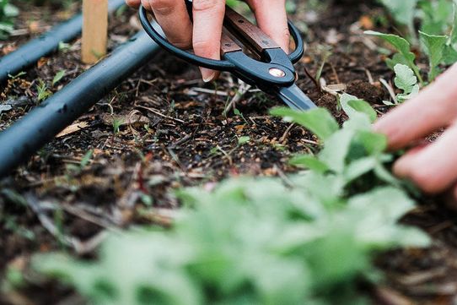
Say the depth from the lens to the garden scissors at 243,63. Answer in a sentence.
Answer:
The range from the camera to the garden scissors at 243,63 is 64.8 centimetres.
